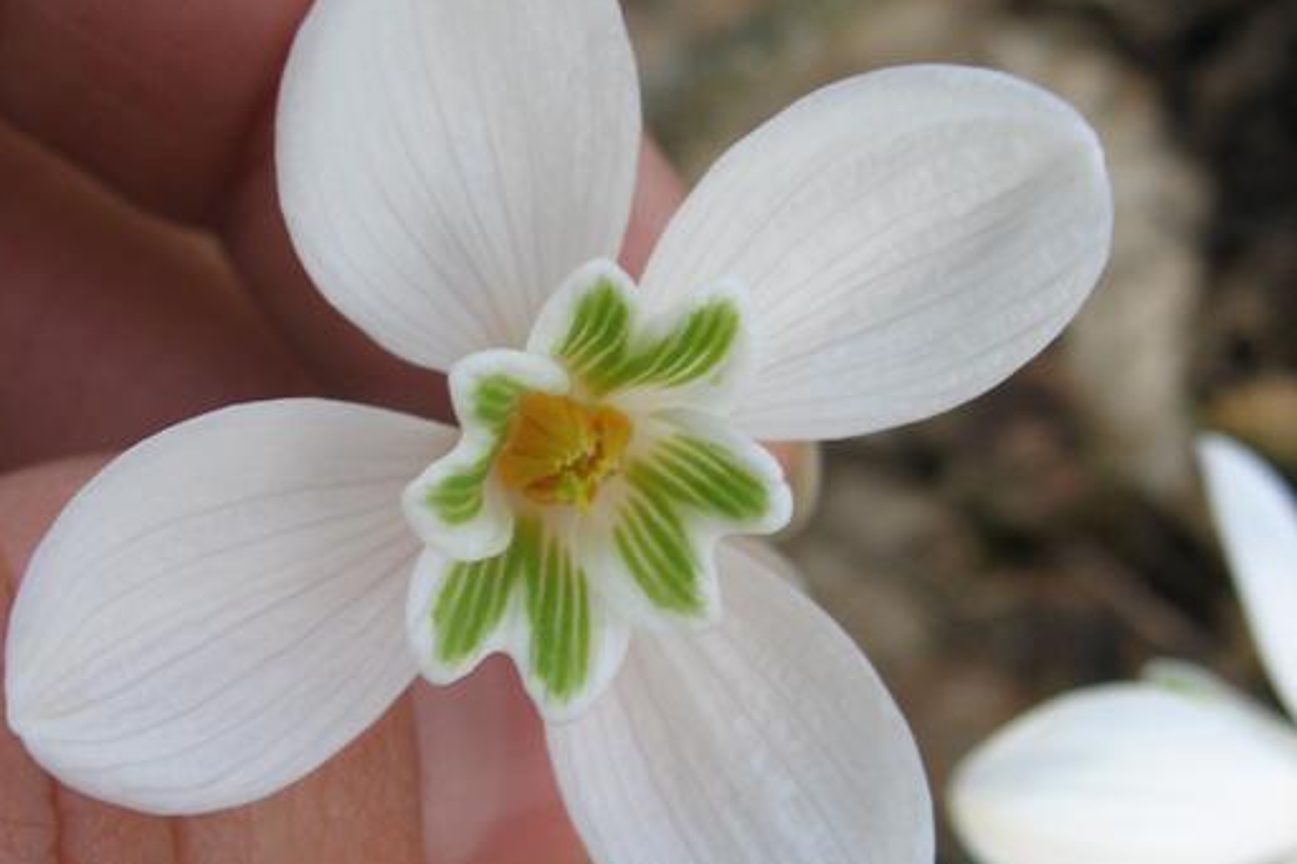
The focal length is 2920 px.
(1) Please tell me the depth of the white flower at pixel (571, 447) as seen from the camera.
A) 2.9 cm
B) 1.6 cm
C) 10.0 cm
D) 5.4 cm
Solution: C
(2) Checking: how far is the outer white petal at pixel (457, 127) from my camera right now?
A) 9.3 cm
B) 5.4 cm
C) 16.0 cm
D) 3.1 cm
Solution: A
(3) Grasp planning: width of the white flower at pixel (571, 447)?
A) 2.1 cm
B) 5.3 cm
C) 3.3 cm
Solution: C
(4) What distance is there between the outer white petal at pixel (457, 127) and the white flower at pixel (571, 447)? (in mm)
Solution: 12 mm.
